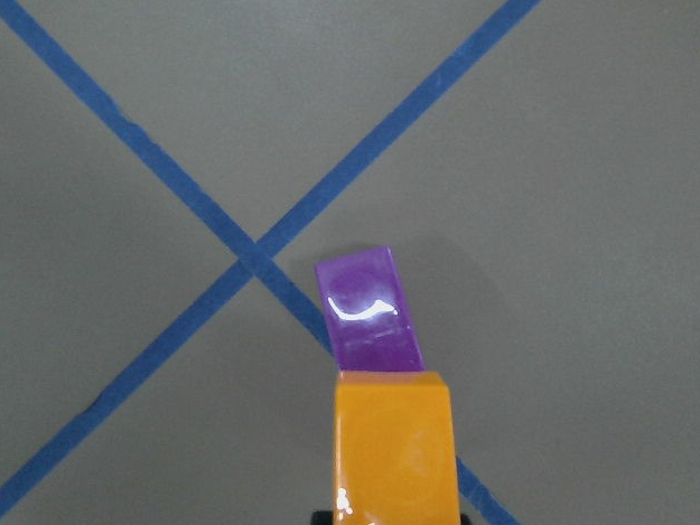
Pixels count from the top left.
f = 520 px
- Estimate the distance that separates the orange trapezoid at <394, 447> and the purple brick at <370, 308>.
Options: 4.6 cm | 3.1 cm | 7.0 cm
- 7.0 cm
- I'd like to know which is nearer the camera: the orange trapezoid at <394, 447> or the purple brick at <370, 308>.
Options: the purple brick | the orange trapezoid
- the orange trapezoid
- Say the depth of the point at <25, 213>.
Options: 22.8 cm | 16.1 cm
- 22.8 cm
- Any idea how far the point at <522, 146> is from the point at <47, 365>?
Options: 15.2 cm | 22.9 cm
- 22.9 cm
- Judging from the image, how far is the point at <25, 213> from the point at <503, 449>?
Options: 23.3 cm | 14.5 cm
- 23.3 cm
